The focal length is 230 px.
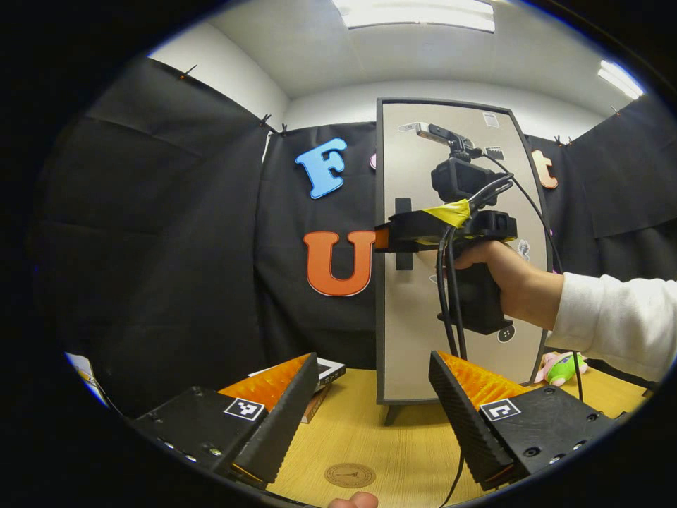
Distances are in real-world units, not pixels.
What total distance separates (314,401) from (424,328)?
0.405 metres

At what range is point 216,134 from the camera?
0.770 meters

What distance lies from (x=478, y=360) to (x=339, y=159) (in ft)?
3.539

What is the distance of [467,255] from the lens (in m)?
0.214

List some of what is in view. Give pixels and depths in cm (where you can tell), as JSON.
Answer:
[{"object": "round brown coaster", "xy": [350, 475]}, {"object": "wooden table", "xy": [383, 437]}, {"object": "dark vertical handle", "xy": [404, 262], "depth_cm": 40.4}, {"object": "flat printed box", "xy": [326, 370], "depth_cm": 59.1}, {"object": "tall cabinet", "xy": [415, 333], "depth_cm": 38.7}, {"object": "white sleeve", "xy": [625, 318]}]

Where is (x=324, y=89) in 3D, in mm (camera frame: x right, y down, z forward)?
(-238, -1780, 1621)

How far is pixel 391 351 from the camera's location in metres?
0.395

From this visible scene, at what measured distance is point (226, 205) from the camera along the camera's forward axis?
0.853m

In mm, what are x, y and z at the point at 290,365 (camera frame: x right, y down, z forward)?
(-35, 81, 130)

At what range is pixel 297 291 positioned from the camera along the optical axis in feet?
3.055

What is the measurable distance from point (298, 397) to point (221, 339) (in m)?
0.846

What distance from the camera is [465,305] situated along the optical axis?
0.698 ft

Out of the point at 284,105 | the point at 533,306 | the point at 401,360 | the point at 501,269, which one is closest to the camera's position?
the point at 533,306

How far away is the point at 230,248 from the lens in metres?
0.856

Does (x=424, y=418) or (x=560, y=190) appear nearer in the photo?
(x=424, y=418)

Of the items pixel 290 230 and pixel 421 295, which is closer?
pixel 421 295

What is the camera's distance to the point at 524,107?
90.7 cm

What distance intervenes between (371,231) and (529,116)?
1.614 metres
